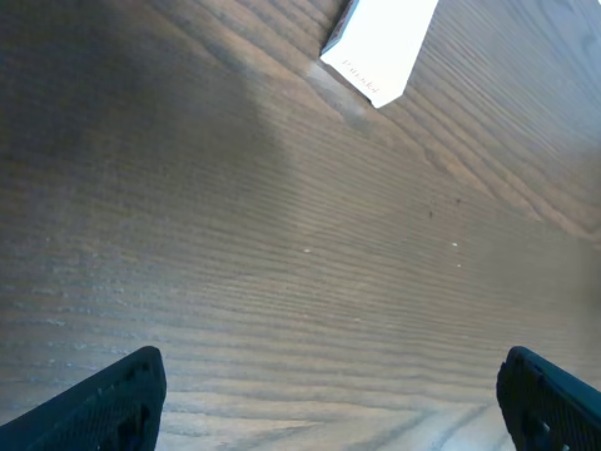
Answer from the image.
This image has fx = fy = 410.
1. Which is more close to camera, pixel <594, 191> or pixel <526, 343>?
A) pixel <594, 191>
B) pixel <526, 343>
B)
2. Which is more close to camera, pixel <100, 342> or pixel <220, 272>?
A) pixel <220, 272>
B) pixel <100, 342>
B)
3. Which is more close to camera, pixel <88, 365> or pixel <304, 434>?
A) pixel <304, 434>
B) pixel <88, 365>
B)
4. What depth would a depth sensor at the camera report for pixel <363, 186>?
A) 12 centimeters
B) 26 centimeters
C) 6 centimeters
B)
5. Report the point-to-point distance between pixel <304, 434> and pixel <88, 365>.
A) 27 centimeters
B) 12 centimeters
B)
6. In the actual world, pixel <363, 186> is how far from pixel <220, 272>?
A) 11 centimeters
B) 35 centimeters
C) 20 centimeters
A)
